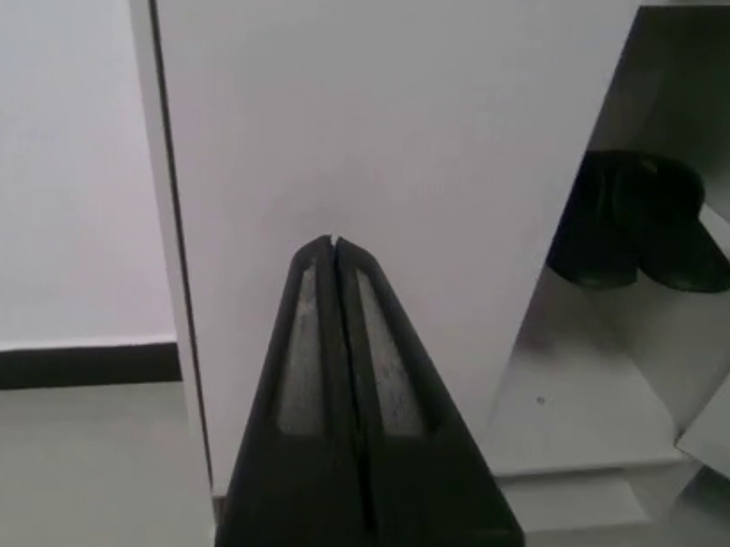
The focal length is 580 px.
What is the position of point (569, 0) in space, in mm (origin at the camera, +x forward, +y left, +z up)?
(281, -92, 125)

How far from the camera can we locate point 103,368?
70.3cm

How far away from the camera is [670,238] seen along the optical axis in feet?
1.618

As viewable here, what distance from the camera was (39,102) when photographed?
0.503 meters

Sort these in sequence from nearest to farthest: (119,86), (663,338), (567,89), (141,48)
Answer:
(141,48)
(567,89)
(119,86)
(663,338)

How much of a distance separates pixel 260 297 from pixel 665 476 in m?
0.518

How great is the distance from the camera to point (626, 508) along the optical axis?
68.4 centimetres

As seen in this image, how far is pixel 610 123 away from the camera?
25.46 inches

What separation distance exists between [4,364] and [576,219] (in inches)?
26.00

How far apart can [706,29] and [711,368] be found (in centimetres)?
31.1

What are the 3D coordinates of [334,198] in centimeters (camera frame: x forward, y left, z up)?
(31.5, 1.7, 4.1)

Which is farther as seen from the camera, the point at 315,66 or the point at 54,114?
the point at 54,114

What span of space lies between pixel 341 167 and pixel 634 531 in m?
0.608

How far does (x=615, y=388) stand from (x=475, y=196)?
0.418 m

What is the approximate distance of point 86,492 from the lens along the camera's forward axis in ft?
2.038

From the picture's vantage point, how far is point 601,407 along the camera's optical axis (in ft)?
2.101

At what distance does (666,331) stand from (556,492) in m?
0.215

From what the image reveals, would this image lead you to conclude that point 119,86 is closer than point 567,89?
No

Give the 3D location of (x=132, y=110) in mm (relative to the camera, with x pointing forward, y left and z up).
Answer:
(526, 220, 154)

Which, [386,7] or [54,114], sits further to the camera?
[54,114]

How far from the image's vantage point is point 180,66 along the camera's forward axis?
9.82 inches

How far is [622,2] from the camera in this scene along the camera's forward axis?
288 mm

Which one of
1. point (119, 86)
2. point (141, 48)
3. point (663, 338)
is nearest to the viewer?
point (141, 48)
